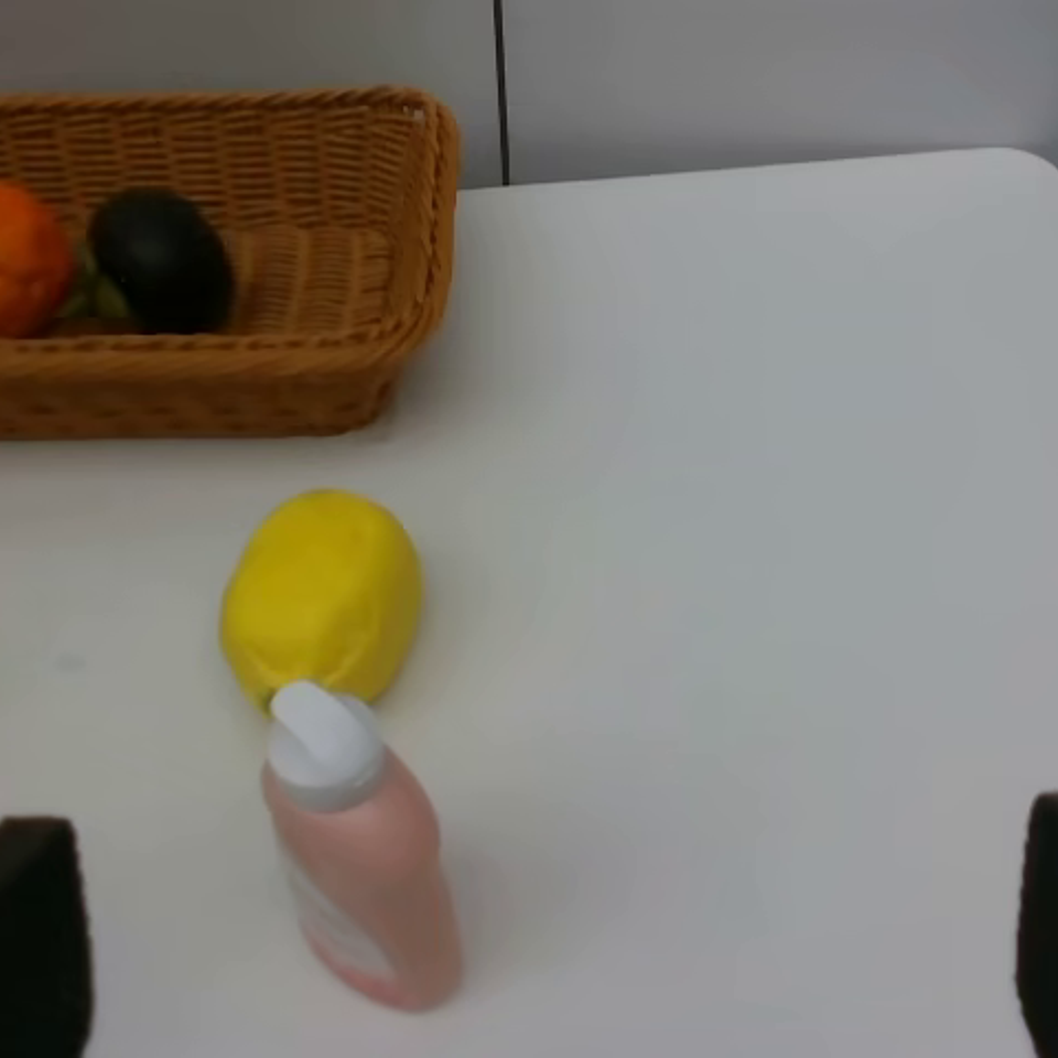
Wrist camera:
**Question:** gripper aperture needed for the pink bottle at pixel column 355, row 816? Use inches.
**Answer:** 1.7 in

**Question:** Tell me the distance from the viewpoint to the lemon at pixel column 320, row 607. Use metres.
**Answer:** 0.434 m

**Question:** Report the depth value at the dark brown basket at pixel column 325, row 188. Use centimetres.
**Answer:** 64.6 cm

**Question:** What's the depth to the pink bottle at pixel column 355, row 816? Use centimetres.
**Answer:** 33.0 cm

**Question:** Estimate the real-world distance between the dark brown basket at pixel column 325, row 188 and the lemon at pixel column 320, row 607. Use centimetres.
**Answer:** 28.5 cm

